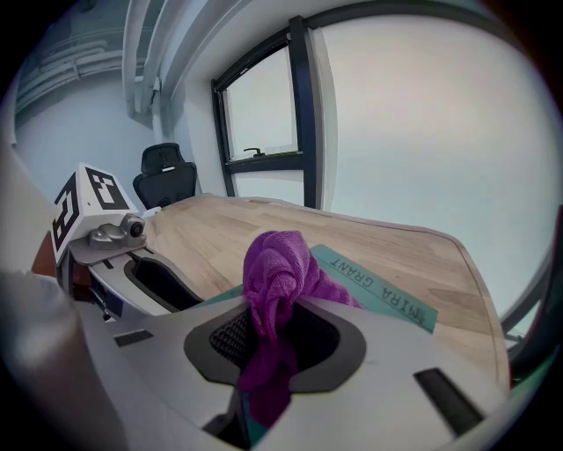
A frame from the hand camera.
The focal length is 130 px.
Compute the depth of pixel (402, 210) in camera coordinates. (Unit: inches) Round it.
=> 20 in
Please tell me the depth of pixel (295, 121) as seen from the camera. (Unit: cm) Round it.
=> 65 cm
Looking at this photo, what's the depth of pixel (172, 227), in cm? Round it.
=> 40 cm
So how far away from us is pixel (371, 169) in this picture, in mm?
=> 541 mm
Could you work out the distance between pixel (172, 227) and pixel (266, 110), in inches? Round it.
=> 35 in
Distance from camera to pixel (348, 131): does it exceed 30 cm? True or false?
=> true
